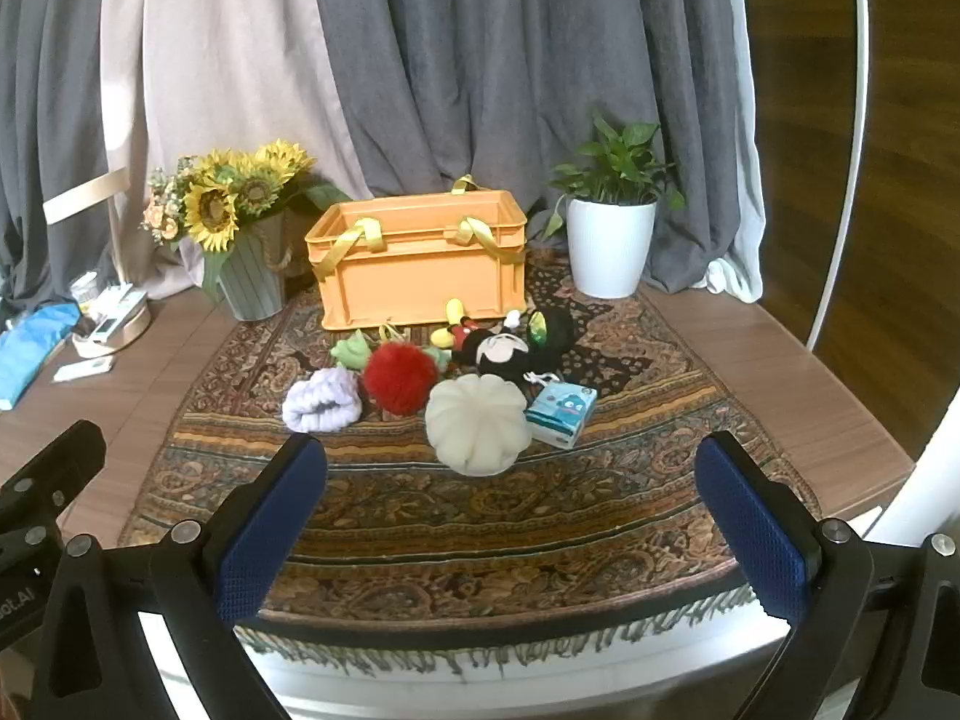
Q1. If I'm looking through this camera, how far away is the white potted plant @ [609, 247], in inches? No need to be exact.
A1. It's about 26 in away.

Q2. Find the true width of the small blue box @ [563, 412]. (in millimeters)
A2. It's about 58 mm across.

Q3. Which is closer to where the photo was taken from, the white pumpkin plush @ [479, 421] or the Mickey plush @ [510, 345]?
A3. That's the white pumpkin plush.

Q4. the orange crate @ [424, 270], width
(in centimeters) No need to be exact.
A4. Around 28 cm, I'd say.

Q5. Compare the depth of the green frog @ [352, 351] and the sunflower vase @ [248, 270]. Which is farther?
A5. The sunflower vase, I'd say.

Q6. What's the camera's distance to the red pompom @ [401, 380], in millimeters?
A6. 455 mm from the camera.

